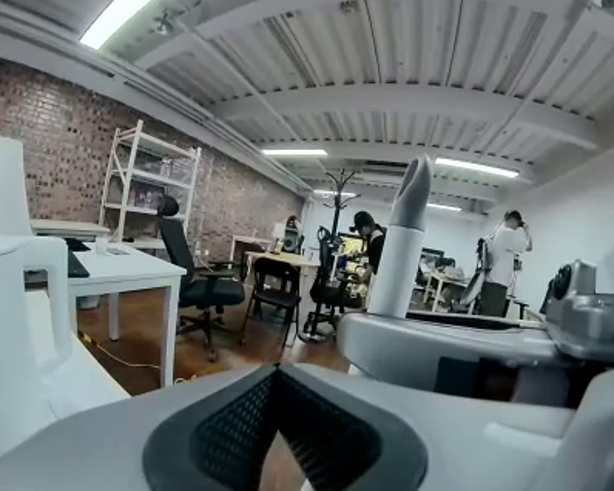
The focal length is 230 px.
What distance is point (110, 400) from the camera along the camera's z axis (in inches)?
8.55

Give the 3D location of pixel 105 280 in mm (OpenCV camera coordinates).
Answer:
(-752, 130, 678)

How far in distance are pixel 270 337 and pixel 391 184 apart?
4497 mm

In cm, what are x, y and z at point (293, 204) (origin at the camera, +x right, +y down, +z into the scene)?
(-39.7, -129.1, 725.9)

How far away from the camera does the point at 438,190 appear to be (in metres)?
5.01

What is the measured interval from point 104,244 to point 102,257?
7.0cm

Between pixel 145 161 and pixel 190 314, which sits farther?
pixel 145 161

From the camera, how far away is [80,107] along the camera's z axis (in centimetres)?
168.6

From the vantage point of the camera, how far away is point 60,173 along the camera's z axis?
5.486ft

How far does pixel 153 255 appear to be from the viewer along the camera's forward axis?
3081 mm

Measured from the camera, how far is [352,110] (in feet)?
8.74

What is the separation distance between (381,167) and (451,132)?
6.275ft

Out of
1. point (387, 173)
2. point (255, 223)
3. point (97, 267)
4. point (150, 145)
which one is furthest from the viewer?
point (255, 223)

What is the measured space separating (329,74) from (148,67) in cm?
209.3

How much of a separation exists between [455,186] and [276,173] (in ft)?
13.65

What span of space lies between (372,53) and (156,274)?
8.818 feet

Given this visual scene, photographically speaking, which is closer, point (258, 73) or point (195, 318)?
point (195, 318)

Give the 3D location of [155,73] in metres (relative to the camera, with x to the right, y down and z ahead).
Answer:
(-2.011, -2.444, 2.387)

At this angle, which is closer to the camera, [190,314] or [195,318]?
[195,318]

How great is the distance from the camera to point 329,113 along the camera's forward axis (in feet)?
11.30

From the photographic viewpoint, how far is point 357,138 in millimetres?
4164

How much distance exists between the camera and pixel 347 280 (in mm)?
2422

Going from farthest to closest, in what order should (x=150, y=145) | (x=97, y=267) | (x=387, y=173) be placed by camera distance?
(x=387, y=173) → (x=150, y=145) → (x=97, y=267)
